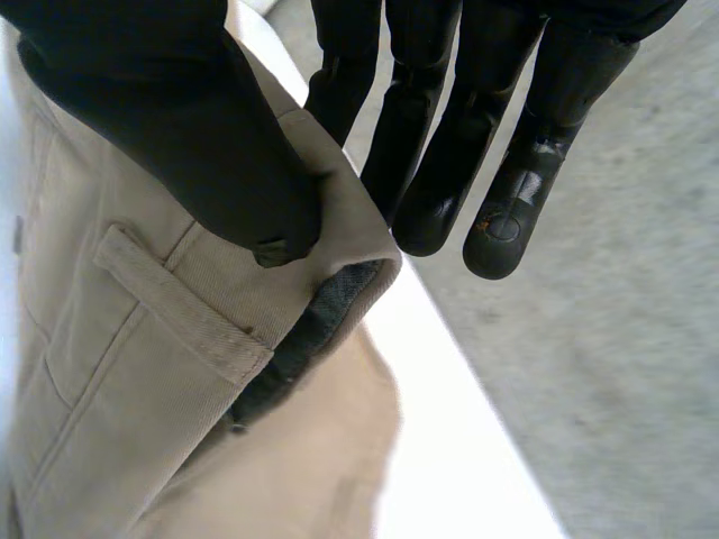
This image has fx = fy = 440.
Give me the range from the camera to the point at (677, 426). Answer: That's 59.7 cm.
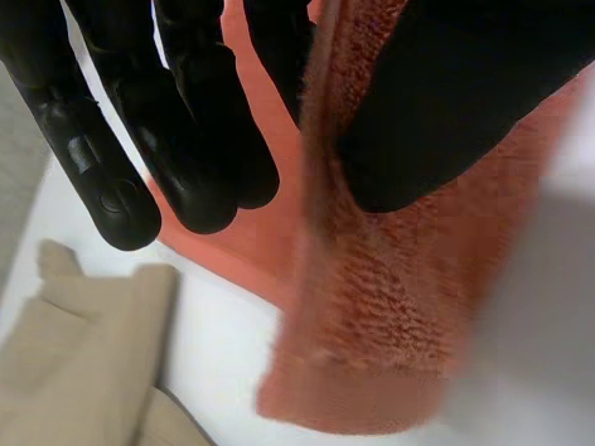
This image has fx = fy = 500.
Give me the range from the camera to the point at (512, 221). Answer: That's 20.1 cm.
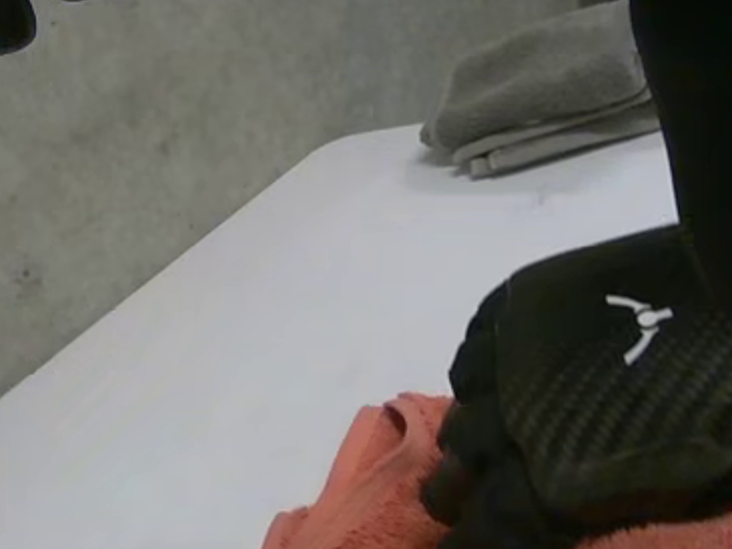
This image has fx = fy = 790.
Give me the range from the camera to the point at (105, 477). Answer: That's 48.0 cm.
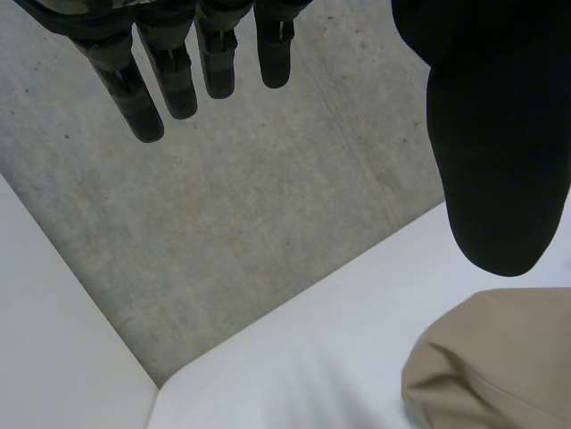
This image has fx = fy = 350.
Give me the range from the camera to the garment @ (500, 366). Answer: That's 30.0 cm.
